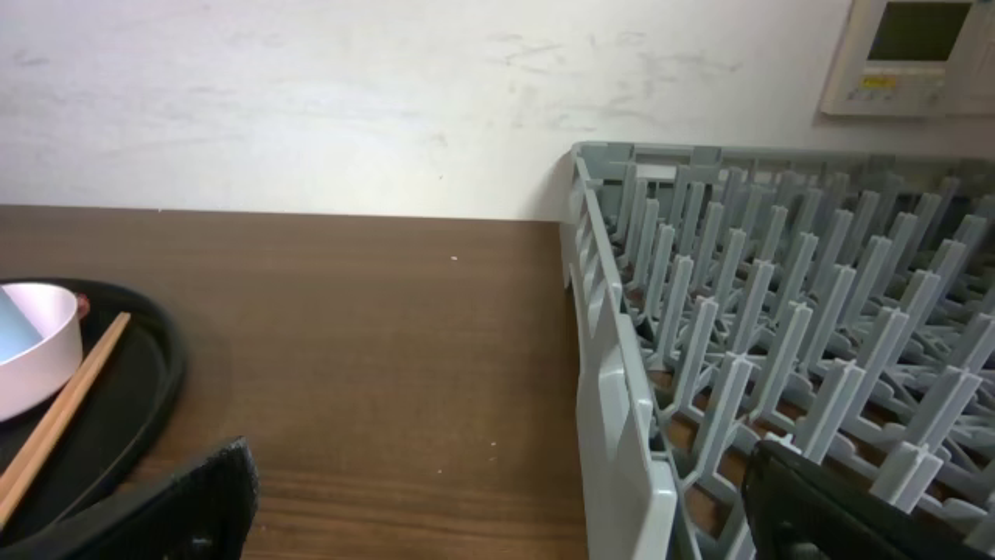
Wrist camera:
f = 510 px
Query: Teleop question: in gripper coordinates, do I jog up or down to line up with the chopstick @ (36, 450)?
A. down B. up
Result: A
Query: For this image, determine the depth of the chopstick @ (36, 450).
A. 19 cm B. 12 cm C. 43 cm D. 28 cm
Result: D
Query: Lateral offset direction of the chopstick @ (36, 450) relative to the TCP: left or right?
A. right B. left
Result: B
